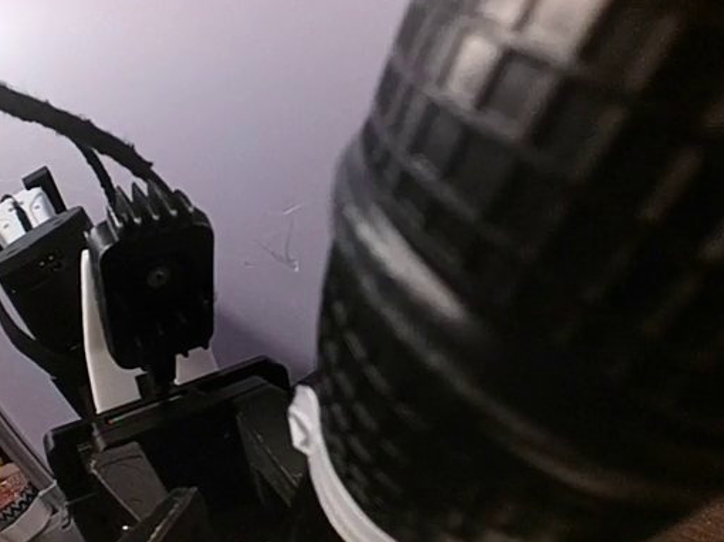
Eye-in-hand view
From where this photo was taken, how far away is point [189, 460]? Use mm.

157 millimeters

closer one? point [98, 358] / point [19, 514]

Point [98, 358]

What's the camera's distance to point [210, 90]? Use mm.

609 millimeters

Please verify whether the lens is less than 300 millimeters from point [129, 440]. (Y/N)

Y

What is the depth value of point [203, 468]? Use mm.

162 millimeters

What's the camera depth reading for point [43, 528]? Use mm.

540 millimeters

